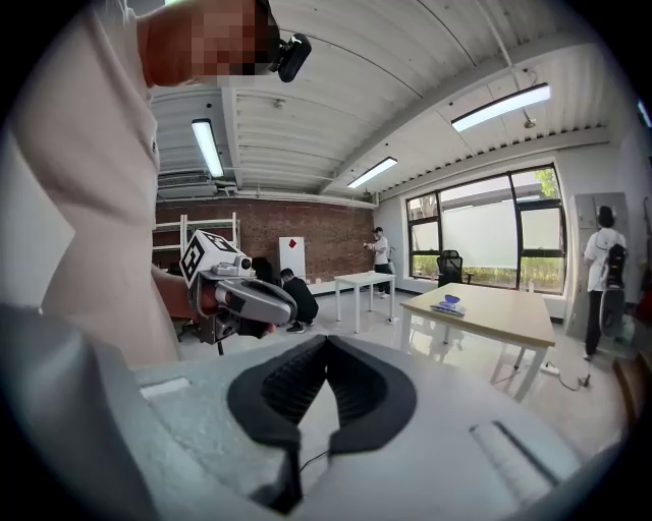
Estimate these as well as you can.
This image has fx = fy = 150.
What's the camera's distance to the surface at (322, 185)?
3775 millimetres
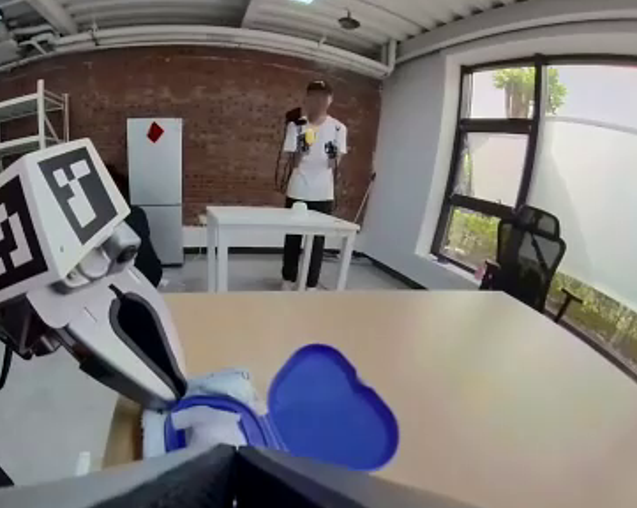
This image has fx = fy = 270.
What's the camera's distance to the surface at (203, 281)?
2507 millimetres
